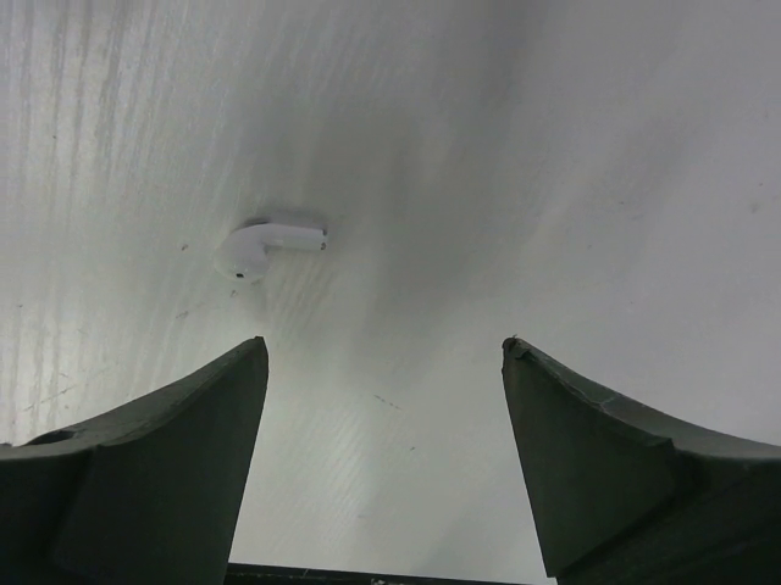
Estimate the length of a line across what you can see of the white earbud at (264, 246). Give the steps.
Physical size: about 3.1 cm
Edges: (218, 268), (307, 226)
Size in pixels = sqrt((307 - 218)^2 + (268 - 226)^2) = 98 px
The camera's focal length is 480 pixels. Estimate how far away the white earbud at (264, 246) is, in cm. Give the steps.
Depth = focal length * physical size / size in pixels = 480 * 3.1 / 98 = 15.2 cm
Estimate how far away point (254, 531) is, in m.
0.228
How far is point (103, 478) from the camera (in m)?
0.063
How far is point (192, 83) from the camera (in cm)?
11.5
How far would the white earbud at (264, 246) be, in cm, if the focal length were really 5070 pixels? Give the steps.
Depth = focal length * physical size / size in pixels = 5070 * 3.1 / 98 = 160.4 cm
